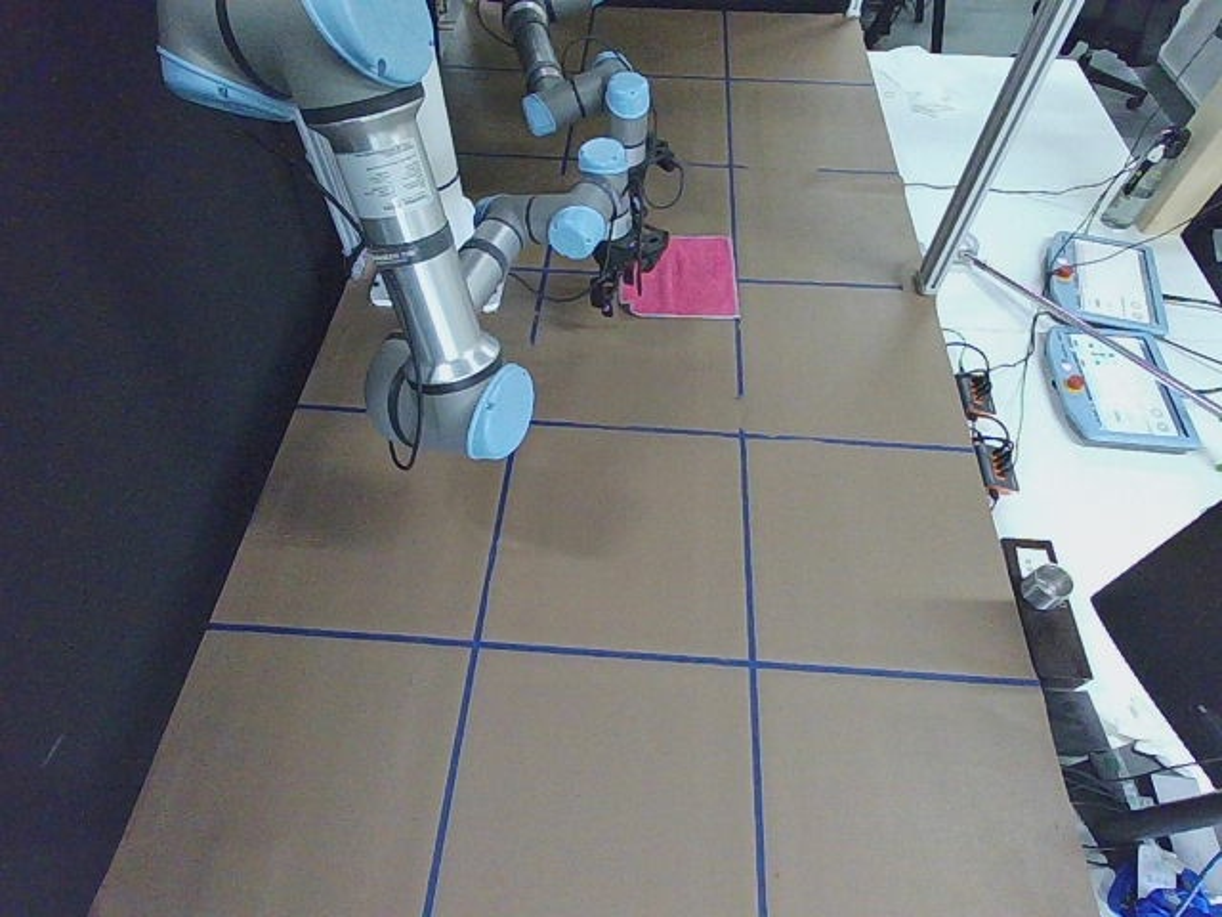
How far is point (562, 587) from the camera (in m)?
1.070
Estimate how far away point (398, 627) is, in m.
1.032
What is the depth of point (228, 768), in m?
0.927
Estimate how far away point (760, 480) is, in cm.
118.1
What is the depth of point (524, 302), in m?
1.420
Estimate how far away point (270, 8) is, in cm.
58.2
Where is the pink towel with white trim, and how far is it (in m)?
(695, 276), 1.464 m
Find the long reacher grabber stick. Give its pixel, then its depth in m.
(1156, 373), 1.407 m
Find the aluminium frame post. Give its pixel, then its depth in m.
(1045, 31), 1.024 m
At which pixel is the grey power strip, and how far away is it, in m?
(1127, 203), 1.672 m
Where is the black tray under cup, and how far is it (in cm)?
(1058, 650), 105.5 cm
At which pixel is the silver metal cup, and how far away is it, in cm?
(1047, 585), 108.2 cm
